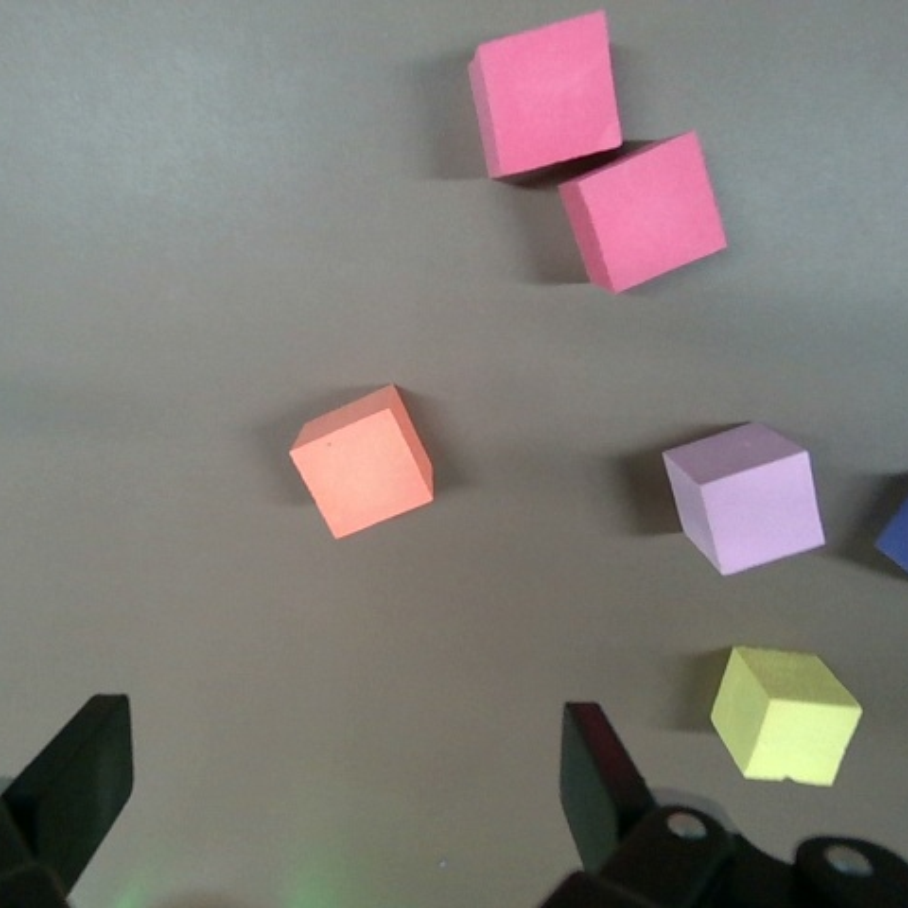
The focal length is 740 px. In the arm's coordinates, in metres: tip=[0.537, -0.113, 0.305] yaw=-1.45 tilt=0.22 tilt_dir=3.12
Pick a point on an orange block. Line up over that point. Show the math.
Orange block: at (360, 458)
Where the gripper would land: (388, 438)
Gap right in the image ≈ -0.015 m
Gap up in the image ≈ -0.011 m
Image right, in the arm's axes = (cos(yaw), sin(yaw)) = (cos(-1.45), sin(-1.45)) = (0.121, -0.993)
Image up, in the arm's axes = (-sin(yaw), cos(yaw)) = (0.993, 0.121)
Move = gap right × image right + gap up × image up = -0.015 × (0.121, -0.993) + (-0.011) × (0.993, 0.121) = (-0.013, 0.014) m
Goal = tip + move = (0.537, -0.113) + (-0.013, 0.014) = (0.524, -0.099) m
Distance to move = √((-0.013)² + 0.014²) = 0.019 m
Lined up before the move (within 0.02 m)? 0.019 < 0.02, so yes
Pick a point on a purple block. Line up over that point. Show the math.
Purple block: at (742, 481)
Where the gripper would land: (388, 438)
Gap right in the image ≈ 0.195 m
Gap up in the image ≈ -0.025 m
Image right, in the arm's axes = (cos(yaw), sin(yaw)) = (cos(-1.45), sin(-1.45)) = (0.121, -0.993)
Image up, in the arm's axes = (-sin(yaw), cos(yaw)) = (0.993, 0.121)
Move = gap right × image right + gap up × image up = 0.195 × (0.121, -0.993) + (-0.025) × (0.993, 0.121) = (-0.001, -0.197) m
Goal = tip + move = (0.537, -0.113) + (-0.001, -0.197) = (0.536, -0.310) m
Distance to move = √((-0.001)² + (-0.197)²) = 0.197 m
Lined up before the move (within 0.02 m)? 0.197 ≥ 0.02, so no
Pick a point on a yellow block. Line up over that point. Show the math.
Yellow block: at (785, 717)
Where the gripper would land: (388, 438)
Gap right in the image ≈ 0.248 m
Gap up in the image ≈ -0.186 m
Image right, in the arm's axes = (cos(yaw), sin(yaw)) = (cos(-1.45), sin(-1.45)) = (0.121, -0.993)
Image up, in the arm's axes = (-sin(yaw), cos(yaw)) = (0.993, 0.121)
Move = gap right × image right + gap up × image up = 0.248 × (0.121, -0.993) + (-0.186) × (0.993, 0.121) = (-0.155, -0.269) m
Goal = tip + move = (0.537, -0.113) + (-0.155, -0.269) = (0.382, -0.382) m
Distance to move = √((-0.155)² + (-0.269)²) = 0.310 m
Lined up before the move (within 0.02 m)? 0.310 ≥ 0.02, so no
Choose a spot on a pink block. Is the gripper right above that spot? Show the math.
Pink block: at (642, 212)
Where the gripper would land: (388, 438)
Gap right in the image ≈ 0.128 m
Gap up in the image ≈ 0.116 m
Image right, in the arm's axes = (cos(yaw), sin(yaw)) = (cos(-1.45), sin(-1.45)) = (0.121, -0.993)
Image up, in the arm's axes = (-sin(yaw), cos(yaw)) = (0.993, 0.121)
Move = gap right × image right + gap up × image up = 0.128 × (0.121, -0.993) + 0.116 × (0.993, 0.121) = (0.131, -0.113) m
Goal = tip + move = (0.537, -0.113) + (0.131, -0.113) = (0.668, -0.226) m
Distance to move = √(0.131² + (-0.113)²) = 0.173 m
Lined up (within 0.02 m)? 0.173 ≥ 0.02, so no
